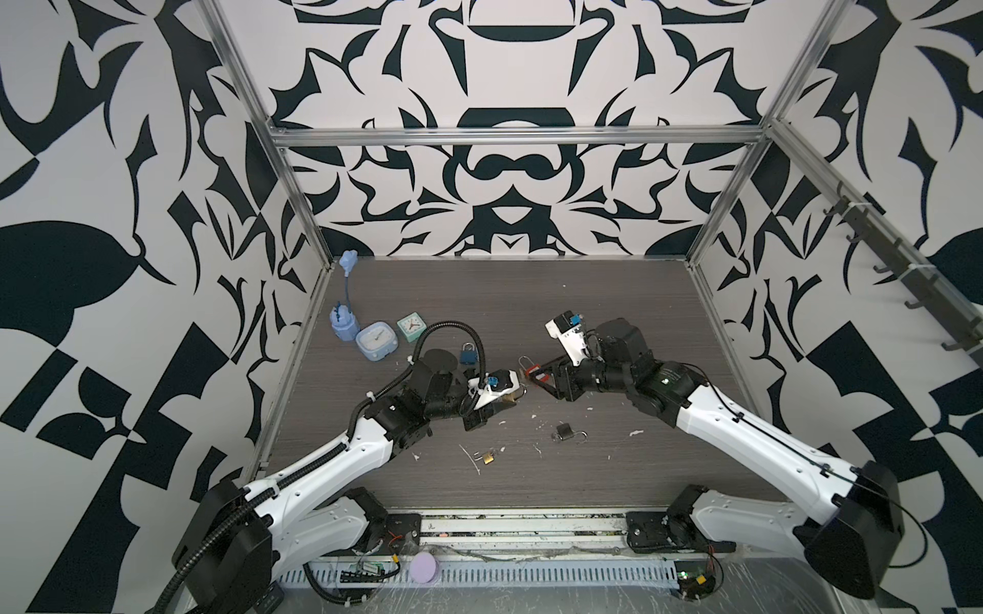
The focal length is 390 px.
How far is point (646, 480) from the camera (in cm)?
83.0
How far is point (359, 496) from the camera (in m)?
0.67
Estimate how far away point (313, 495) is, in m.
0.47
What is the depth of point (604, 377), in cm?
63.5
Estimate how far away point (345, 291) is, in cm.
94.6
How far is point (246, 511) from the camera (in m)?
0.41
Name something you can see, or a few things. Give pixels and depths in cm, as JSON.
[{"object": "purple round lid", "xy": [422, 564], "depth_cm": 64.5}, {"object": "white cable duct", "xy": [294, 575], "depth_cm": 71.2}, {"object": "blue flower toy", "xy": [345, 326], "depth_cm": 99.9}, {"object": "black padlock", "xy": [564, 431], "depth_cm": 88.5}]
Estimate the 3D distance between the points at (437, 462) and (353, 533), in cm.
25.3
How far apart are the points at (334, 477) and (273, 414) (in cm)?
59.3
